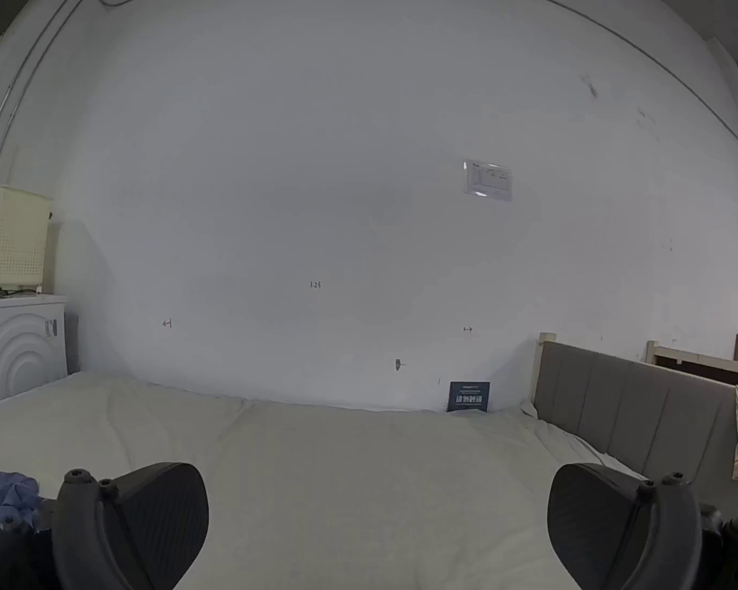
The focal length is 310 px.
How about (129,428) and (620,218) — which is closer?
(129,428)

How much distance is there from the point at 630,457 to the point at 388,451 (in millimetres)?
668

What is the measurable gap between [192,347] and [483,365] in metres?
1.207

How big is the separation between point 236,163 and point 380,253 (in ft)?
2.372

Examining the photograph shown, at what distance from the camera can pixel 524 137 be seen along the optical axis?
3.975 ft

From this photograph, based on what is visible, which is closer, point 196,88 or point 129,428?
point 129,428

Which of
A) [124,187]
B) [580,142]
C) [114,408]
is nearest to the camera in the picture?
[114,408]

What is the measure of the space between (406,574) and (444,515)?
0.171 metres

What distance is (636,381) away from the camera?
57.6 cm

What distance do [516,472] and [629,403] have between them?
0.365 metres

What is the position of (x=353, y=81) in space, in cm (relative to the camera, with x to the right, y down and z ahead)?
(-7.5, -96.6, 117.9)

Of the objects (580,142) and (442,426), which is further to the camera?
(580,142)

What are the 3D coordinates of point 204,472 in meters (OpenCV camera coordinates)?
(-0.368, 0.382, 0.539)

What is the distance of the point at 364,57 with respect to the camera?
3.878 feet

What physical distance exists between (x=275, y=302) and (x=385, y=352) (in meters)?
0.468

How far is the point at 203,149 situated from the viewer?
1.145 meters

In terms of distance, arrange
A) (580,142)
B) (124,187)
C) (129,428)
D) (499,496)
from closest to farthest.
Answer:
(499,496)
(129,428)
(124,187)
(580,142)

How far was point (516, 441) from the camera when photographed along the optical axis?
2.611ft

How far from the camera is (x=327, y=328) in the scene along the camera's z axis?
115.4 cm

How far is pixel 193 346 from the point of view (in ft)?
3.693

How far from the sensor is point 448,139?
3.919 ft

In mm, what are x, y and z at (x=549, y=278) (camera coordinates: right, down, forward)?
(793, -88, 1202)

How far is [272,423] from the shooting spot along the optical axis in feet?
2.877
